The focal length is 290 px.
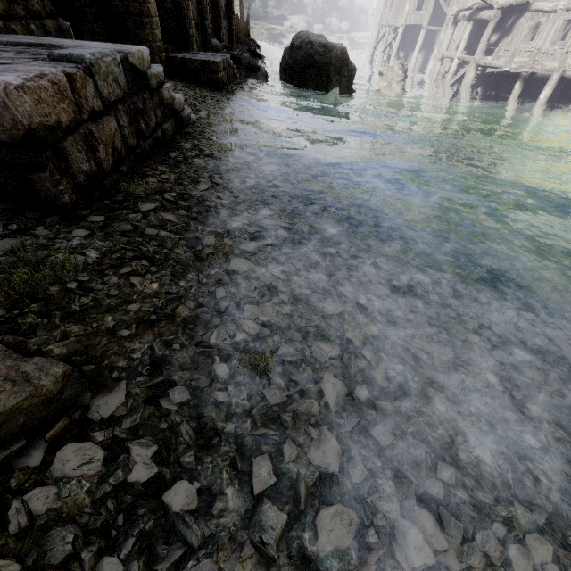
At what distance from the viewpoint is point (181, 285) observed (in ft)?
9.06

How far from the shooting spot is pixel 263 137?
326 inches

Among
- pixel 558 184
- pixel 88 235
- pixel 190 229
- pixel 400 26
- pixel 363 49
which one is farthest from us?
pixel 363 49

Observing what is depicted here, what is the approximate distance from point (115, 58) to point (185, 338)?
4139 millimetres

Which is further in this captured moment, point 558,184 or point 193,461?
point 558,184

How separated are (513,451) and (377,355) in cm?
121

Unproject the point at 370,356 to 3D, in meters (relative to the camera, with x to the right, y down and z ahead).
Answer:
(0.77, 0.64, 2.58)

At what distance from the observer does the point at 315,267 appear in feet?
11.8

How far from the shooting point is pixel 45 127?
2.72 metres

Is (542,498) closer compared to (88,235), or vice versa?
(542,498)

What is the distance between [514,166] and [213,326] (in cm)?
1230

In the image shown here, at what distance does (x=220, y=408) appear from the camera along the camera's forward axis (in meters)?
1.95

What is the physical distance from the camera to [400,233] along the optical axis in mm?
5074

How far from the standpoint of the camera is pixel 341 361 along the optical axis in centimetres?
252

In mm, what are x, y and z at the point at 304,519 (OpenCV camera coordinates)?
(107, 1305, 1591)

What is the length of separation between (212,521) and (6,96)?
3522mm

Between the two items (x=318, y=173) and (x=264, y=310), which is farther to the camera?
(x=318, y=173)

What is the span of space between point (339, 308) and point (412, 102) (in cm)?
2339

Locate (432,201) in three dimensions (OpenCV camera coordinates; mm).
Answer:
(3434, -1973, 6680)

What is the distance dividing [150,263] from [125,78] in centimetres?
321

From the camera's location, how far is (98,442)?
1617mm

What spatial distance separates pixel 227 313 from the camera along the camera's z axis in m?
2.63

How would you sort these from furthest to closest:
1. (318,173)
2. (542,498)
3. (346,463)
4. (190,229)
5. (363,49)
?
(363,49), (318,173), (190,229), (542,498), (346,463)
